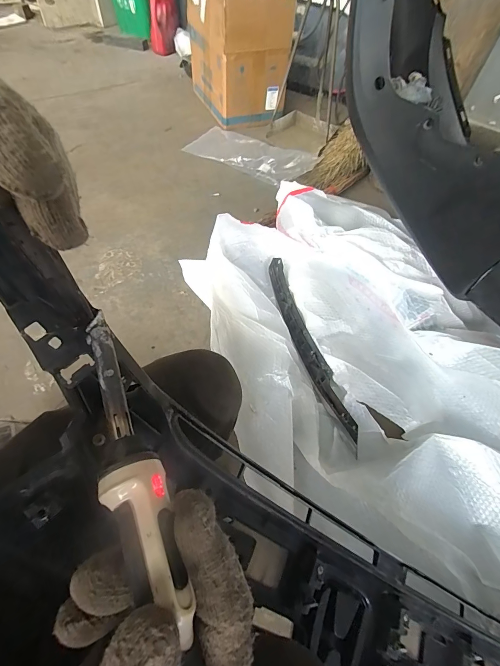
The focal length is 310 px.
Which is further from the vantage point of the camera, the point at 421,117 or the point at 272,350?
the point at 272,350

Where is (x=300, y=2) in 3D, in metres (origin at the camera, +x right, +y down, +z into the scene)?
(0.257, -1.650, 1.589)

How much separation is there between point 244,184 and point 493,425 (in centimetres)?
119.6

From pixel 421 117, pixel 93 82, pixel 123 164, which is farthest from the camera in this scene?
pixel 93 82

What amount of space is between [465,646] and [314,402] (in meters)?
0.465

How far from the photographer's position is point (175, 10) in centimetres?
203.1

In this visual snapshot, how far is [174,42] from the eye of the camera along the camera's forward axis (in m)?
2.087

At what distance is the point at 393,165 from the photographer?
609mm

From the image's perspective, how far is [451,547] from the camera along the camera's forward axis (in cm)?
61.2

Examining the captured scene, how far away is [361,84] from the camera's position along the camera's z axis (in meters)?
0.564

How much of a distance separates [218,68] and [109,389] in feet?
5.892

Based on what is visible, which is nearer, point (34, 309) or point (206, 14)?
point (34, 309)

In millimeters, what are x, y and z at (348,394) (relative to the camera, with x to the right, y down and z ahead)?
(244, 152, 773)

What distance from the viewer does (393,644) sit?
42.4cm

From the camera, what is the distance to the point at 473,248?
57.9cm

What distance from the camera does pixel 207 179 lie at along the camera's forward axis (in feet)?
4.365

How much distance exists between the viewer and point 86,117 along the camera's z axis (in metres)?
1.598

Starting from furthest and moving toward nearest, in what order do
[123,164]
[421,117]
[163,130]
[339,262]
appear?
1. [163,130]
2. [123,164]
3. [339,262]
4. [421,117]

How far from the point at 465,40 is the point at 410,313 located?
0.833m

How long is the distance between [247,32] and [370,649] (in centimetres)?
200.7

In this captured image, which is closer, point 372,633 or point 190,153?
point 372,633

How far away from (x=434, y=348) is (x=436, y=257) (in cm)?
29.1

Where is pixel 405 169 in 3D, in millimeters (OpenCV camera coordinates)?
(294, -309, 596)
